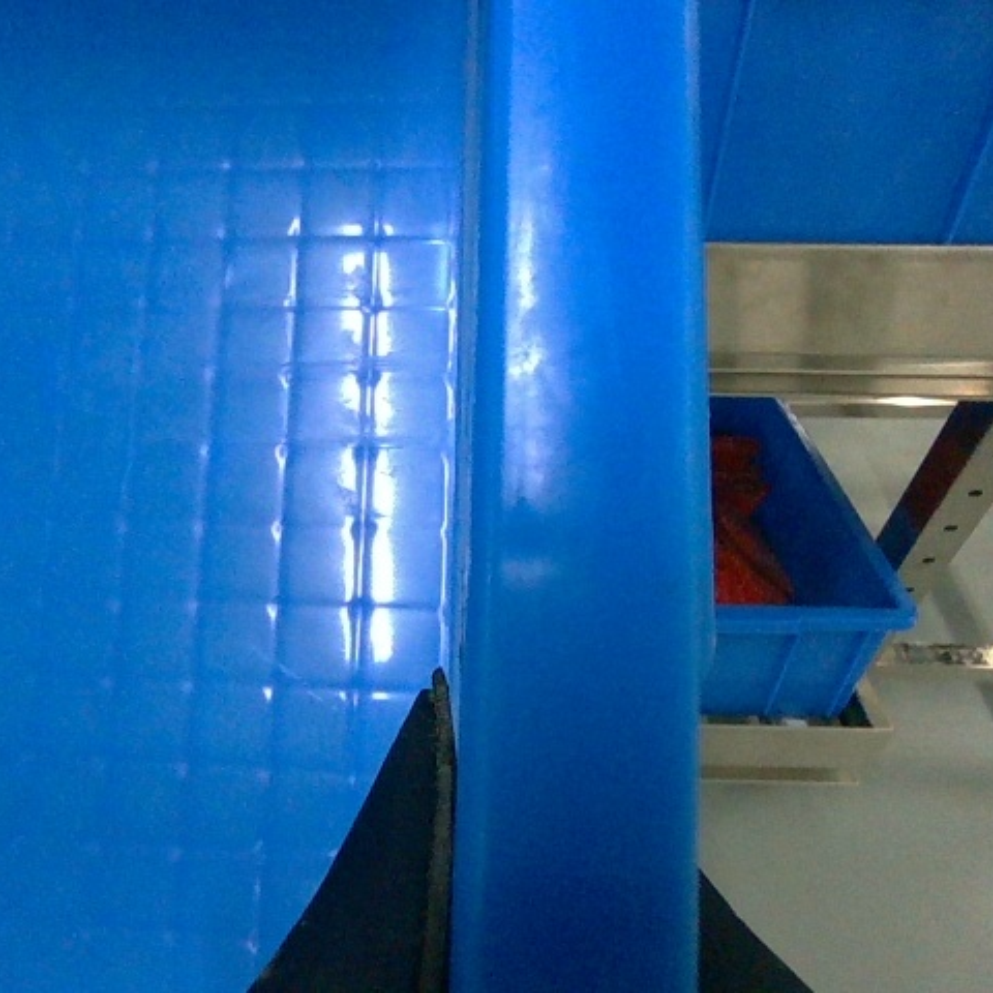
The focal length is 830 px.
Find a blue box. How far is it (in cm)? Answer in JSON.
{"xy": [793, 660], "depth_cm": 83.8}
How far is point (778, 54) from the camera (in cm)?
37.6
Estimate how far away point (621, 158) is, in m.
0.068
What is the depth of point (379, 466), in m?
0.223
